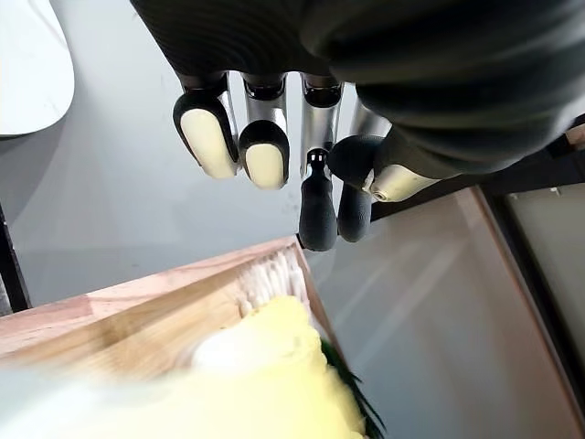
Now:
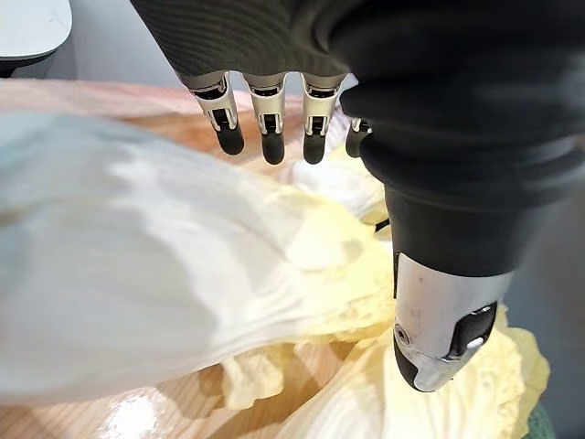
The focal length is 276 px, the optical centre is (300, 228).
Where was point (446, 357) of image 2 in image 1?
moved
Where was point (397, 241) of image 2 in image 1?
on the gripper
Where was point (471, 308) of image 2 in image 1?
moved
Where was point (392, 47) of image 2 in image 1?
on the gripper
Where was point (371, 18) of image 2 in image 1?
on the gripper
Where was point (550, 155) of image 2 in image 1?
moved
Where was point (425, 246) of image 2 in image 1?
on the gripper
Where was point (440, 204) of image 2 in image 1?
on the gripper
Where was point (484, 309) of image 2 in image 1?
on the gripper
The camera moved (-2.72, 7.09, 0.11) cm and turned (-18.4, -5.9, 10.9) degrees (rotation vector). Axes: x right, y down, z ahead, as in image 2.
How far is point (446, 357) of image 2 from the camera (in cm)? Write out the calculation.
Same point in image 1: it moved, so can't triangulate
Estimated depth ≈ 8.7 cm
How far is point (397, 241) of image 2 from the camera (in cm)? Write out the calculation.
Same point in image 1: it moves with the camera, so can't triangulate
Estimated depth ≈ 7.9 cm
